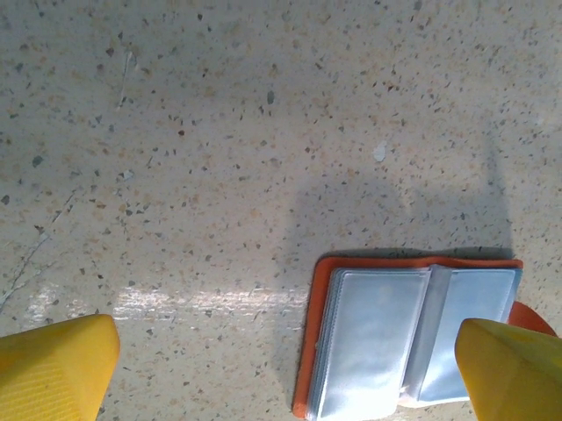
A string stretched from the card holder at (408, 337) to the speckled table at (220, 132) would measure 153 mm.
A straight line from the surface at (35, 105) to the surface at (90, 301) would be 82 mm long.
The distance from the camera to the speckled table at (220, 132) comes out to 147 mm.
